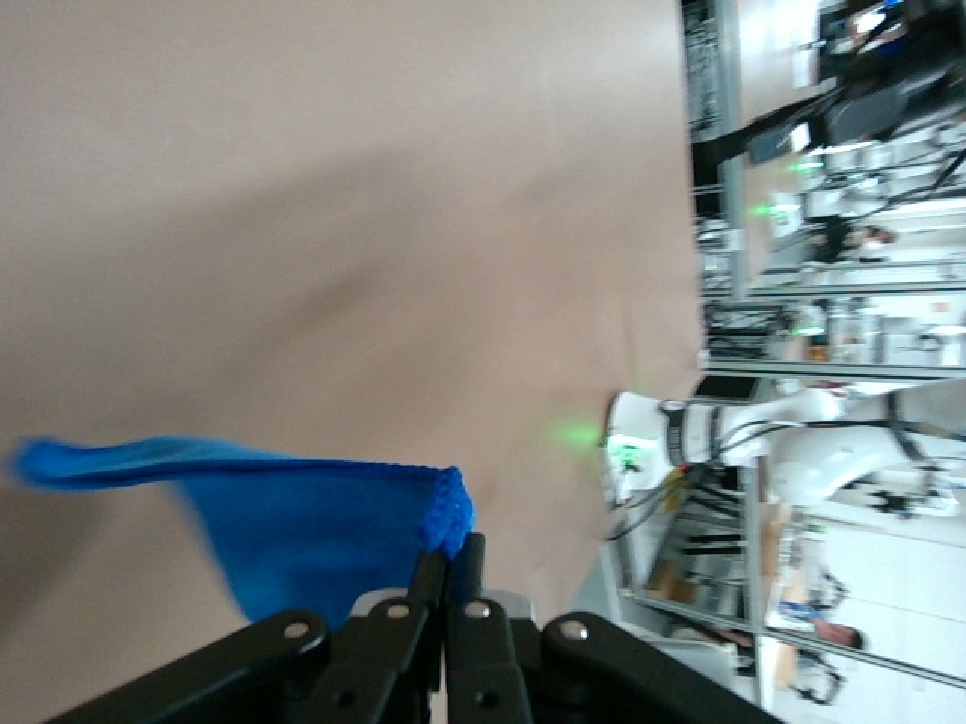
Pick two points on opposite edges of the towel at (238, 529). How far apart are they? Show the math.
Real span ≈ 5.3 cm
Edges: (231, 590), (248, 448)
Span in the image = √((248 − 231)² + (590 − 448)²) = 143 px
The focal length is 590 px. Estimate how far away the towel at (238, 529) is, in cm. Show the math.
Depth = focal length × real span ÷ span in the image = 590 × 5.3 ÷ 143 = 21.9 cm
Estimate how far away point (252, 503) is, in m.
0.215
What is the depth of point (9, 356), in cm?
35.9
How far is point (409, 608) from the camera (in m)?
0.118
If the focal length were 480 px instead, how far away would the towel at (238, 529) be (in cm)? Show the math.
Depth = focal length × real span ÷ span in the image = 480 × 5.3 ÷ 143 = 17.8 cm
